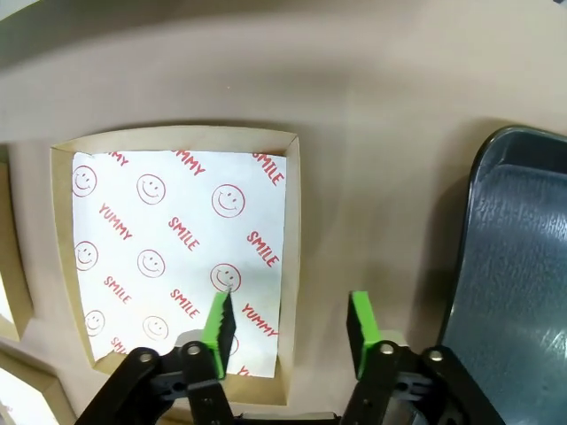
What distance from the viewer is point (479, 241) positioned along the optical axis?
6.09 inches

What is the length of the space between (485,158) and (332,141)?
0.244 feet

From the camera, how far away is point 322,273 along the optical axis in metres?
0.170

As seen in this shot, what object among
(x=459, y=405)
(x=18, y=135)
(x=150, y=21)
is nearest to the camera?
(x=459, y=405)

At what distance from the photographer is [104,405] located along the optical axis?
7.0 centimetres

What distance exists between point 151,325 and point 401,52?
0.216 m

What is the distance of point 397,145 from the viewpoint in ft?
0.498

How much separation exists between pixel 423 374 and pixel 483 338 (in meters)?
0.112

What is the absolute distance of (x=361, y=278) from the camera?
6.65 inches

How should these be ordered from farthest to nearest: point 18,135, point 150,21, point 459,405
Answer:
point 18,135, point 150,21, point 459,405

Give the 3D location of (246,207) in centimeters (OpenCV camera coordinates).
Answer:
(-1.9, -0.6, 16.5)

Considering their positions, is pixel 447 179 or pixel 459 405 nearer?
pixel 459 405

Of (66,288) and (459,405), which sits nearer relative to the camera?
(459,405)

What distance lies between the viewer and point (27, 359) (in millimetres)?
219

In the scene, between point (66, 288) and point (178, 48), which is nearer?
point (178, 48)

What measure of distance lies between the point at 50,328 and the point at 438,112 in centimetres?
31.1

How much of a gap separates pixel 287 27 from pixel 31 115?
0.587ft

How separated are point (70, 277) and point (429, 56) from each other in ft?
0.805

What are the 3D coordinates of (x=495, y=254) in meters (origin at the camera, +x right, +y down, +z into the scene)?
(0.120, 0.020, 0.155)

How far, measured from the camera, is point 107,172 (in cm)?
16.2

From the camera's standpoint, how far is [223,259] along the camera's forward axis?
174 mm

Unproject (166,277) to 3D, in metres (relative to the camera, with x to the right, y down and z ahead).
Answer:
(-0.069, 0.034, 0.179)

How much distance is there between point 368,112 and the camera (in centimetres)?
14.9
